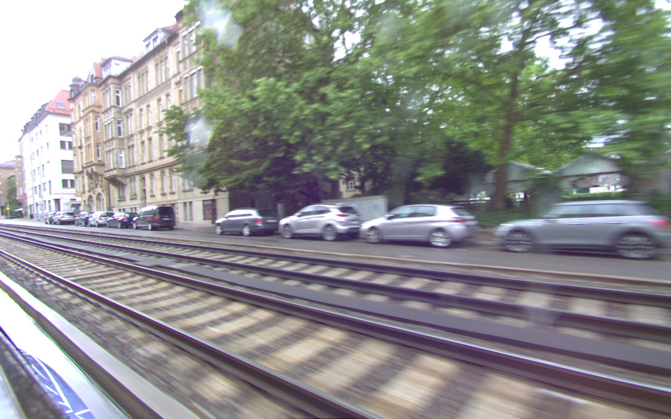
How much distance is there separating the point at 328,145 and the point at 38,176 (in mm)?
82361

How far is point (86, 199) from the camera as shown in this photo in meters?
51.7

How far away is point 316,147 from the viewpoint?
18.5 metres

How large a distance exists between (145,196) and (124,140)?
7.75m

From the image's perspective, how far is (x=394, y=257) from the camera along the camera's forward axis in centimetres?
817

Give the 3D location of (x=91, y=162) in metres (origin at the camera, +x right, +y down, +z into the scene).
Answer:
(-31.85, -5.89, 46.57)

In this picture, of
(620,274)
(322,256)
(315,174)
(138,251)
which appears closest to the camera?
(620,274)

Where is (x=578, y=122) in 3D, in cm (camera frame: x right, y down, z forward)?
(772, -260, 1085)

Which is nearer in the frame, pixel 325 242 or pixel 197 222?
pixel 325 242

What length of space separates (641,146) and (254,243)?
12.9 m

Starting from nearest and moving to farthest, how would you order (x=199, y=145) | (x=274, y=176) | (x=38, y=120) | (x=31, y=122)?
(x=274, y=176)
(x=199, y=145)
(x=38, y=120)
(x=31, y=122)

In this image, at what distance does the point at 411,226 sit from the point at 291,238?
577cm

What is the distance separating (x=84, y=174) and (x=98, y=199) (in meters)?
6.19

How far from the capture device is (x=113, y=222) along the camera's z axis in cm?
3144

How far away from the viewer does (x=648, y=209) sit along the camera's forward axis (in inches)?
326

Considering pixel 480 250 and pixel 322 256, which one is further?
pixel 480 250

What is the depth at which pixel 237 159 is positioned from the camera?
822 inches

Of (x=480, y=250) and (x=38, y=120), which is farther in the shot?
(x=38, y=120)

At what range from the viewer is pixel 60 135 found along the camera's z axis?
65.3 meters

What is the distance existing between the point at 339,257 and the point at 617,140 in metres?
9.02

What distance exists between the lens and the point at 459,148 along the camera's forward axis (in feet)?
61.6

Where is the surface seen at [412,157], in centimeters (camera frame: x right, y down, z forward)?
(499, -301, 2106)

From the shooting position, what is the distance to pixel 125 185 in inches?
1642
